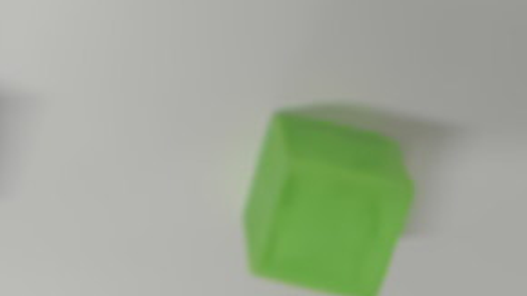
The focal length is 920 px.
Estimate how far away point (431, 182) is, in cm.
42.3
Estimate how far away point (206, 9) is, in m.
0.398
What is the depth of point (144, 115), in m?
0.414
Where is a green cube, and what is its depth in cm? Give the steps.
Position in the image: (331, 197)
Opposite edges: (308, 285), (348, 127)
Size in pixels = √((348 − 308)² + (285 − 127)²) = 163 px
True size ≈ 7.2 cm
Depth = focal length × true size / size in pixels = 920 × 7.2 / 163 = 40.6 cm
